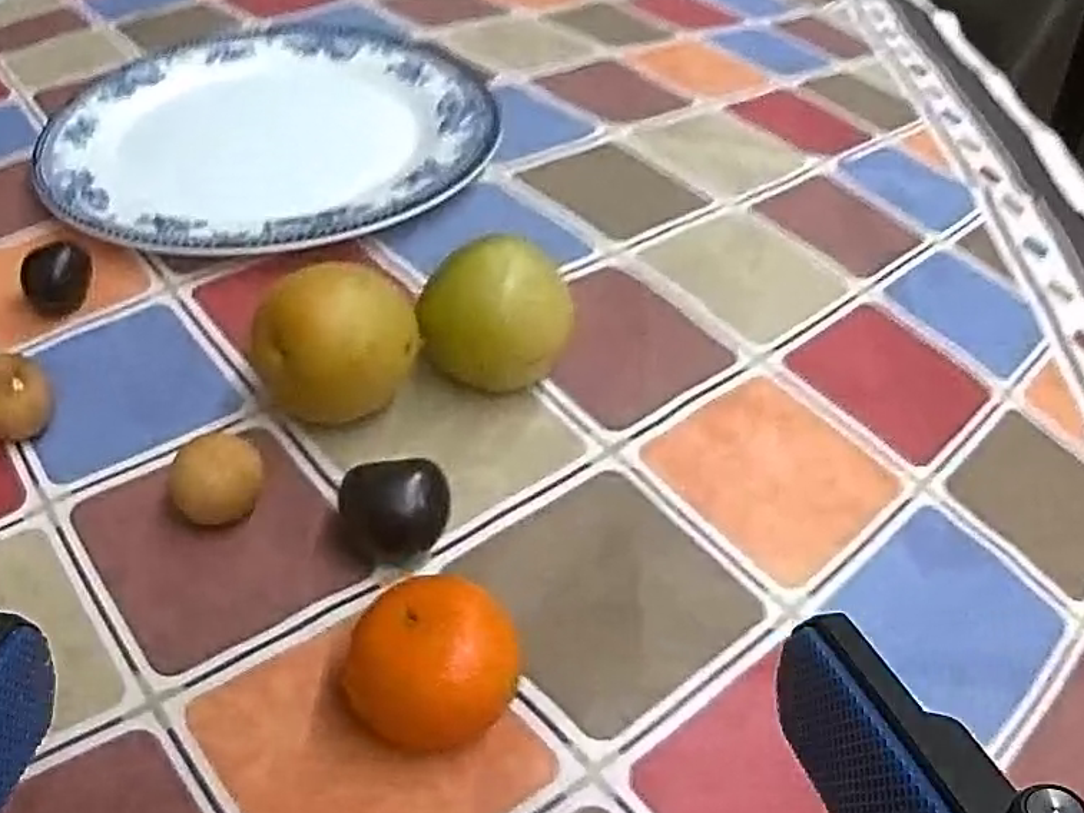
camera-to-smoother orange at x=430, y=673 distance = 18.2 centimeters
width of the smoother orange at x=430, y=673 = 3.8 centimeters
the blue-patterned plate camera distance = 40.7 centimeters
